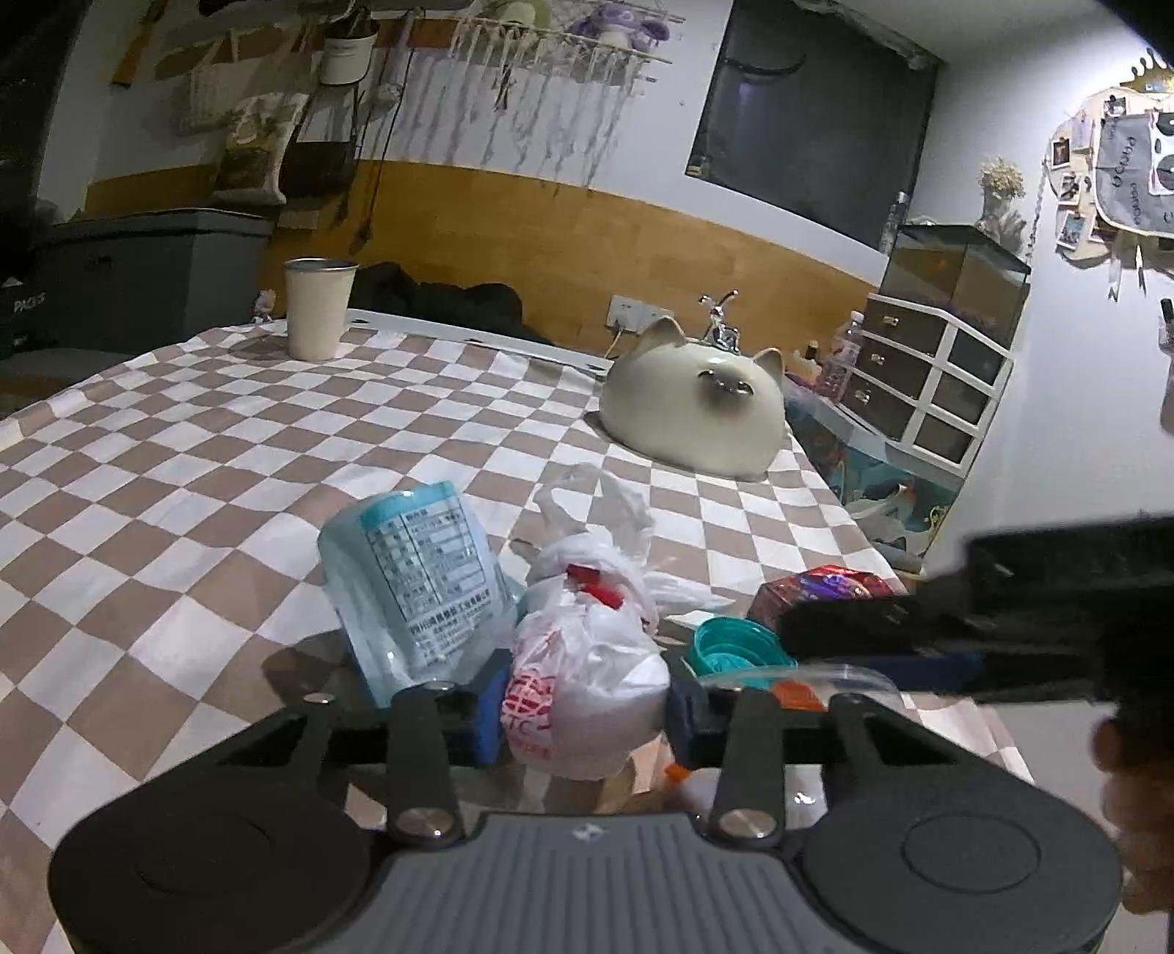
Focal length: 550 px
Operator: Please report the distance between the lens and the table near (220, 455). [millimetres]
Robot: 296 mm
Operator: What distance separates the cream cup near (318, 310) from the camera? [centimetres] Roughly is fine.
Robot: 48 cm
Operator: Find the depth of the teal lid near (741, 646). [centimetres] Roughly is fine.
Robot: 25 cm
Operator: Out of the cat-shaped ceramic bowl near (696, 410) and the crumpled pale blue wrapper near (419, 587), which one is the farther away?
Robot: The cat-shaped ceramic bowl
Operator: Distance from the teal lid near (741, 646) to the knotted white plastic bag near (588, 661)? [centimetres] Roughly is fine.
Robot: 15 cm
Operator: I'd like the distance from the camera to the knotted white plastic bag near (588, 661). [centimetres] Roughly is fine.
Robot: 12 cm
